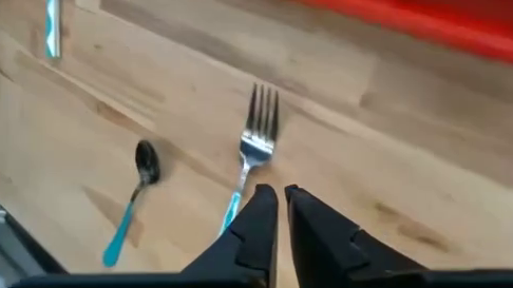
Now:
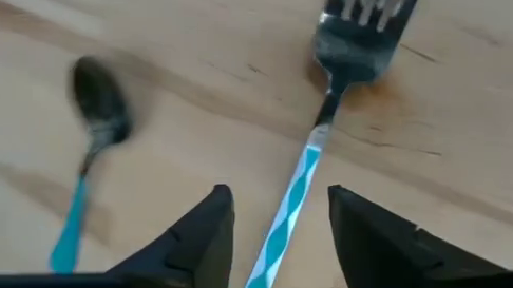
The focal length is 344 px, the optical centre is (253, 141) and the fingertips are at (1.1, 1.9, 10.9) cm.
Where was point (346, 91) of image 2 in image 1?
[252, 166]
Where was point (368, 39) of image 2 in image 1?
[263, 144]
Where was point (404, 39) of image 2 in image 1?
[277, 146]
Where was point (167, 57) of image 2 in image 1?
[181, 144]
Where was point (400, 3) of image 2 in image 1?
[270, 130]
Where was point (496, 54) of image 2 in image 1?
[314, 159]
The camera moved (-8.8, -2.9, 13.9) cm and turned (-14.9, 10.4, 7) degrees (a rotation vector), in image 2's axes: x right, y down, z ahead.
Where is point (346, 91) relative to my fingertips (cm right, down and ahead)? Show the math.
Same point in image 1: (252, 166)
Lens distortion: small
Corrected for the turn = (252, 166) rotated by (14.9, -10.4, -7) degrees = (186, 79)
Disparity in x = 186 − 346 = -160 px
Pixels from centre = 186 − 253 = -67 px
Depth = (focal length × move right − pixels from centre × move ahead) / disparity = (344 × (-8.8) − (-67) × 13.9) / (-160) = (-3027.2 − (-931.3)) / (-160) = -2095.9 / (-160) = 13.1 cm
Right of the camera = (x − centre x) × depth / focal length = (346 − 253) × 13.1 / 344 = 3.5 cm
Down from the camera = (y − centre y) × depth / focal length = (91 − 141) × 13.1 / 344 = -1.9 cm
Offset = (right, down, depth) − fingertips = (3.5, -1.9, 13.1) − (1.1, 1.9, 10.9) = (2.4, -3.8, 2.2) cm
Between the fingers? no
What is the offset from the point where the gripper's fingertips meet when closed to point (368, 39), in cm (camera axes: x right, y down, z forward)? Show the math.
Same point in image 1: (263, 144)
Lens distortion: small
Corrected for the turn = (263, 144) rotated by (14.9, -10.4, -7) degrees = (194, 55)
Disparity in x = 194 − 368 = -174 px
Pixels from centre = 194 − 253 = -59 px
Depth = (focal length × move right − pixels from centre × move ahead) / disparity = (344 × (-8.8) − (-59) × 13.9) / (-174) = (-3027.2 − (-820.1)) / (-174) = -2207.1 / (-174) = 12.7 cm
Right of the camera = (x − centre x) × depth / focal length = (368 − 253) × 12.7 / 344 = 4.2 cm
Down from the camera = (y − centre y) × depth / focal length = (39 − 141) × 12.7 / 344 = -3.8 cm
Offset = (right, down, depth) − fingertips = (4.2, -3.8, 12.7) − (1.1, 1.9, 10.9) = (3.1, -5.7, 1.8) cm
Between the fingers? no
